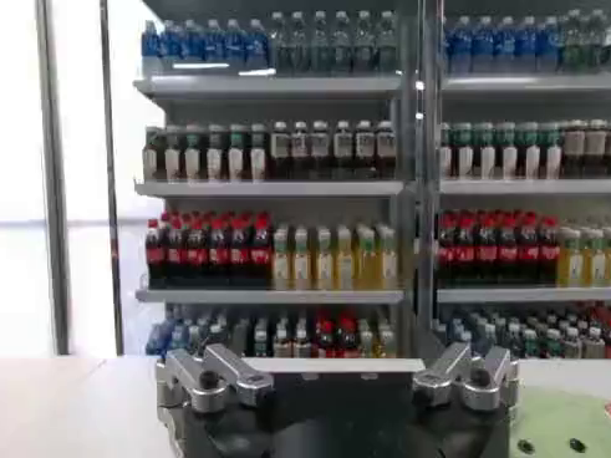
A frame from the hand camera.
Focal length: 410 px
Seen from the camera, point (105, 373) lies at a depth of 0.61 m.
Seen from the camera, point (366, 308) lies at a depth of 1.57 m.
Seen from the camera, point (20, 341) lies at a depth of 2.03 m.
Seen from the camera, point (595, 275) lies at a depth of 1.37 m.
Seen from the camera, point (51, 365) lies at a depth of 0.63 m.
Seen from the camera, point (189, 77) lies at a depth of 1.37 m.
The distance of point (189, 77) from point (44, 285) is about 1.35 m.
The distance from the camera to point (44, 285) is 2.01 m.
